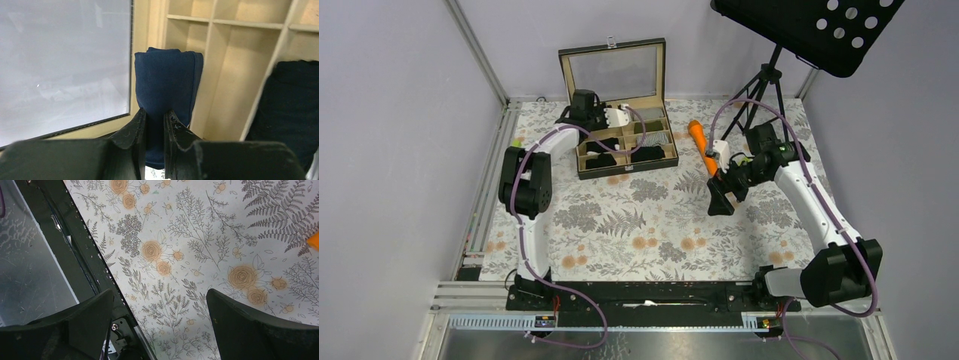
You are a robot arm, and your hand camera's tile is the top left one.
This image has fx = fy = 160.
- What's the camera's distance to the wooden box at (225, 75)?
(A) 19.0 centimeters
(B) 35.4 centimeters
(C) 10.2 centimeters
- A
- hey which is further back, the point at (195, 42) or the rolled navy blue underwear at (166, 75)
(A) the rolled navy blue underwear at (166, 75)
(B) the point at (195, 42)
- B
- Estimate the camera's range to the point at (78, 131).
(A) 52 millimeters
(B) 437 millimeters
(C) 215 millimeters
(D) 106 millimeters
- C
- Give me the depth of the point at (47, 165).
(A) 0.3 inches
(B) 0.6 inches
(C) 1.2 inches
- C
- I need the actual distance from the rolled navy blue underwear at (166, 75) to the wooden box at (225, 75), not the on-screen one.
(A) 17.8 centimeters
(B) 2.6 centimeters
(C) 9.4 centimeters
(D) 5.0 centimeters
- C
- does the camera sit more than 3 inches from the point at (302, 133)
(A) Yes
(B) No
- A
